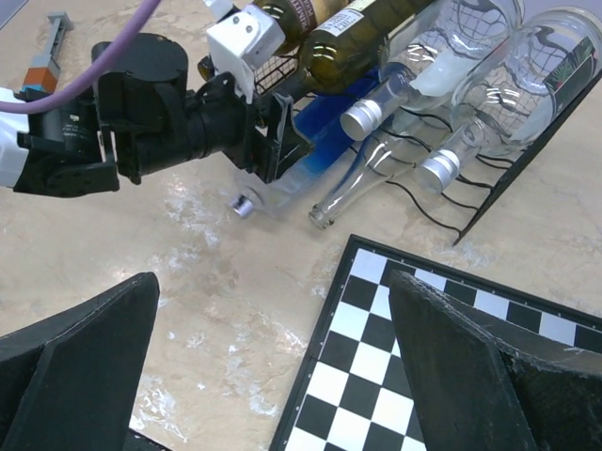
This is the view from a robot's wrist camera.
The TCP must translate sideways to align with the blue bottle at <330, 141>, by 0.076m right.
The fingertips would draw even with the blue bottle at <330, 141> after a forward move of 0.371m.
